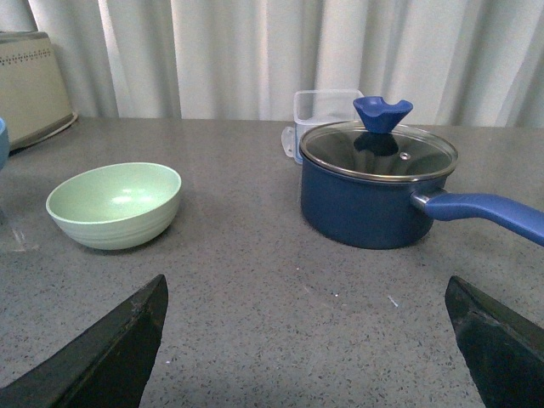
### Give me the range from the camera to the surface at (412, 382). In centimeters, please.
That's 23.3 centimetres.

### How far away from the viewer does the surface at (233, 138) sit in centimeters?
Approximately 66.3 centimetres.

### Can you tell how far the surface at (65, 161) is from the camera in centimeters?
57.1 centimetres from the camera.

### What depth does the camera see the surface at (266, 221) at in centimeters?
About 41.0 centimetres.

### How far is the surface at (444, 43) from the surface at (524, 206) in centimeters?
53.5 centimetres or so.

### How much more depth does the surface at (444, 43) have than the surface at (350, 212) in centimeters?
It's 31.2 centimetres deeper.

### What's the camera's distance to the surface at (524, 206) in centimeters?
Somewhere near 25.1 centimetres.

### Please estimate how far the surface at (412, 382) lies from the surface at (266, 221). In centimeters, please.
It comes to 23.1 centimetres.

